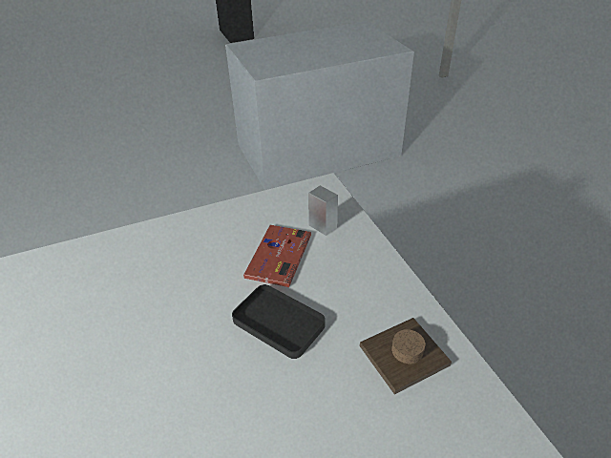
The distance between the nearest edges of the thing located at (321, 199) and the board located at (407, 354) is 22 centimeters.
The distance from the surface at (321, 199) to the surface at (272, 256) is 12 centimeters.
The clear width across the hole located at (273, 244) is 2 centimeters.
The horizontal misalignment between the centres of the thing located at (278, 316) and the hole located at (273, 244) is 15 centimeters.
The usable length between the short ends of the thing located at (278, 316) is 11 centimeters.
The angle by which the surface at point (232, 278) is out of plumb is 90 degrees.
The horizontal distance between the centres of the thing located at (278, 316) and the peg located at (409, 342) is 18 centimeters.
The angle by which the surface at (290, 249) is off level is 1 degree.
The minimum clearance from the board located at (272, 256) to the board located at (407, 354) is 14 centimeters.
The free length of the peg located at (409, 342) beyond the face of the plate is 2 centimeters.
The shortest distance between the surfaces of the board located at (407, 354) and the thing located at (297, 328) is 6 centimeters.
